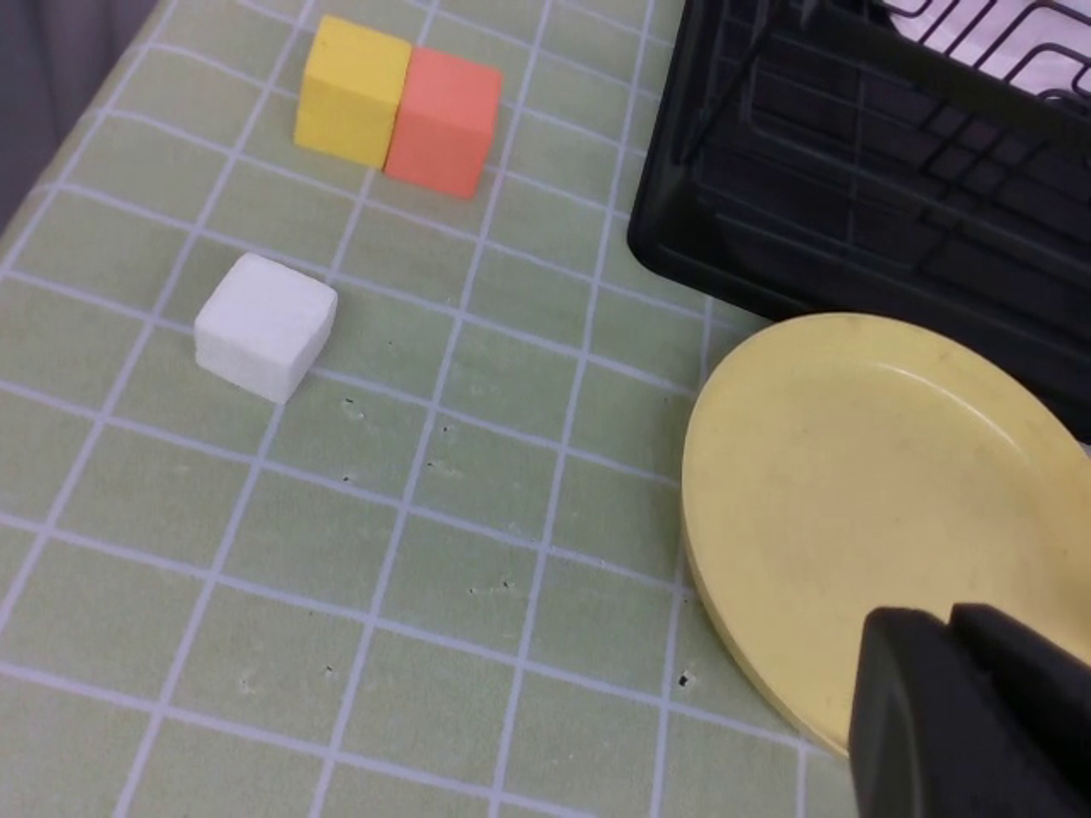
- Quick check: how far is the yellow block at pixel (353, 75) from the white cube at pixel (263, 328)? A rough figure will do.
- 116 mm
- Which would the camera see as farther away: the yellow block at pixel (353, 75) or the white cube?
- the yellow block
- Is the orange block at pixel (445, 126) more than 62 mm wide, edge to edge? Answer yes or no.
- no
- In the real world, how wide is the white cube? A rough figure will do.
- 38 mm
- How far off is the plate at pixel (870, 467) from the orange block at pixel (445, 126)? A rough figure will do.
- 211 mm
